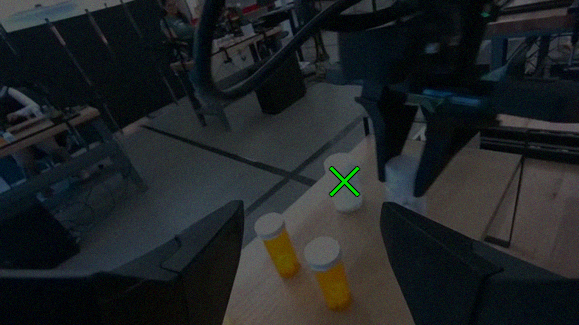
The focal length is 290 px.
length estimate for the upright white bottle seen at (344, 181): 3 inches
